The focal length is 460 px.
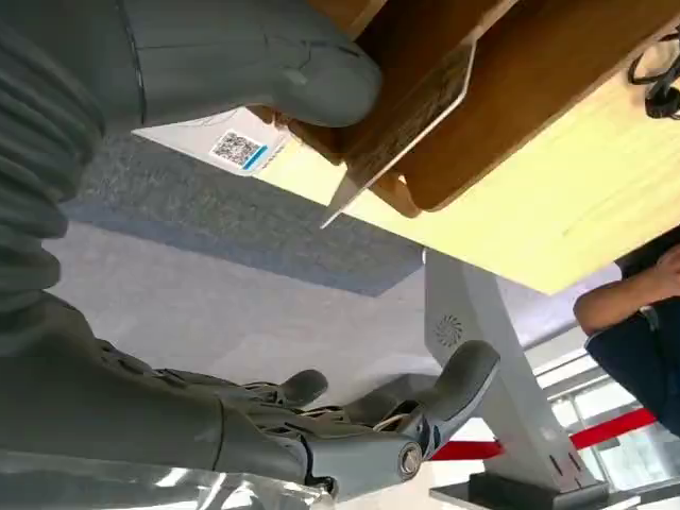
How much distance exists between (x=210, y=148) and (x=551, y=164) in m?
0.272

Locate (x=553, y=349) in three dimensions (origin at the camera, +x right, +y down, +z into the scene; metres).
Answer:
(1.433, 0.633, 2.981)

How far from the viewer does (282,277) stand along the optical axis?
1896 mm

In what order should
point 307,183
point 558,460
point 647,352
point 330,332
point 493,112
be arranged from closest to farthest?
point 493,112 → point 307,183 → point 647,352 → point 558,460 → point 330,332

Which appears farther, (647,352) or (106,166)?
(106,166)

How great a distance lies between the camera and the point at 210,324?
2.128 metres

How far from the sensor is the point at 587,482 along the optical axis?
1.030 metres

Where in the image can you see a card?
[406, 121]

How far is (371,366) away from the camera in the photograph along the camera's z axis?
3.013 metres

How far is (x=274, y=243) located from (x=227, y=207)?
264 millimetres

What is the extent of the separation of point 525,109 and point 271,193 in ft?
4.429

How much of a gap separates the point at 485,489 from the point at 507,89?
1.107 meters

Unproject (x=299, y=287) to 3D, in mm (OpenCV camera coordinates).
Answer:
(-171, 139, 1988)

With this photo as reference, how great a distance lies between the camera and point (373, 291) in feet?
7.016

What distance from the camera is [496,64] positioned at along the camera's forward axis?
15.8cm

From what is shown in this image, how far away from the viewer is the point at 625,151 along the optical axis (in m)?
0.375

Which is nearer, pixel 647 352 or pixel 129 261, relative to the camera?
pixel 647 352

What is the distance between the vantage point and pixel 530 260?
1.674 ft
